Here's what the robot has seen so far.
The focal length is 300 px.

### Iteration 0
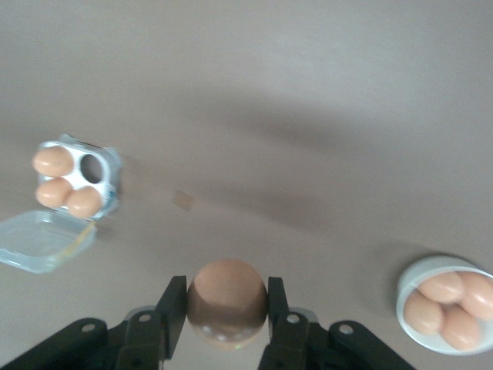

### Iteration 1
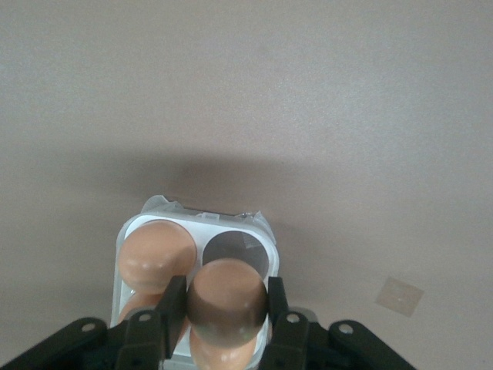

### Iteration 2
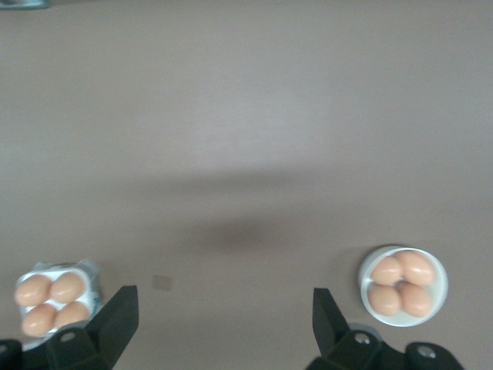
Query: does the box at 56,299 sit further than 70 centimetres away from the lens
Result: no
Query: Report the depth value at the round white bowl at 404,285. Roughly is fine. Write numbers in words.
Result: forty-five centimetres
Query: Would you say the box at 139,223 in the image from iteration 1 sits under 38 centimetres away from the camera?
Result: yes
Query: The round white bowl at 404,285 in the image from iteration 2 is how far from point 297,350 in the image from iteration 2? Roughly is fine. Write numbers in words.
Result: twenty centimetres
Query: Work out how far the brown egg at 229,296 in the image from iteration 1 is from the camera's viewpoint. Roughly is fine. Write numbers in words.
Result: fourteen centimetres
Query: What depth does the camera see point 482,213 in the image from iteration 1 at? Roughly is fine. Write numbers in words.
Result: twenty-one centimetres
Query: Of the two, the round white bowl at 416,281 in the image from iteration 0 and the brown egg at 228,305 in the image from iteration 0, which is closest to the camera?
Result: the brown egg
